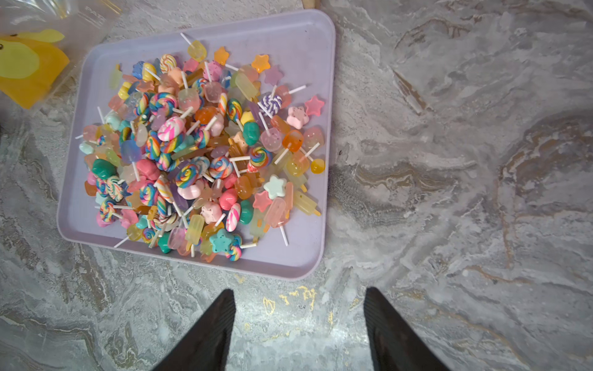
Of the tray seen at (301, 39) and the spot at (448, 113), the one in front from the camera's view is the spot at (448, 113).
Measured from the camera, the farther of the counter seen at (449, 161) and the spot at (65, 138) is the spot at (65, 138).
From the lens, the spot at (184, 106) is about 21.6 cm away.
